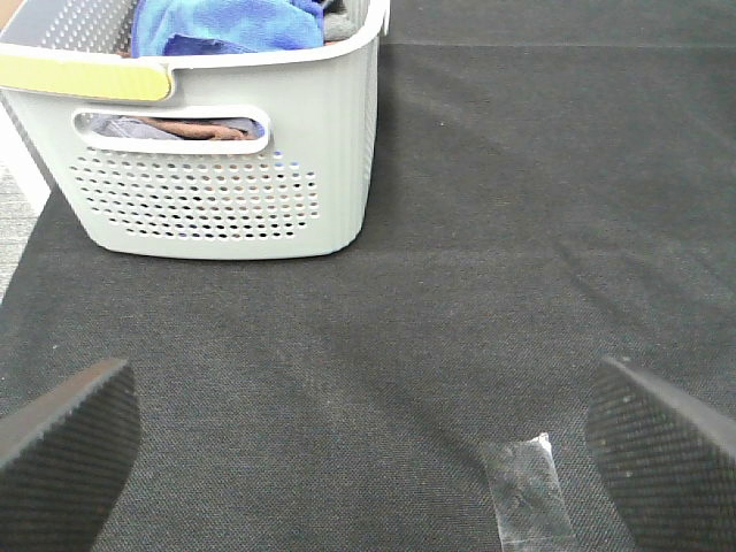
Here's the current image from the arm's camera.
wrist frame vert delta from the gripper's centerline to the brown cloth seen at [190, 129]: 1 centimetre up.
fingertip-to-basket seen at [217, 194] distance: 31 centimetres.
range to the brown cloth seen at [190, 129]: 40 centimetres.
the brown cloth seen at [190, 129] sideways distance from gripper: 12 centimetres to the left.
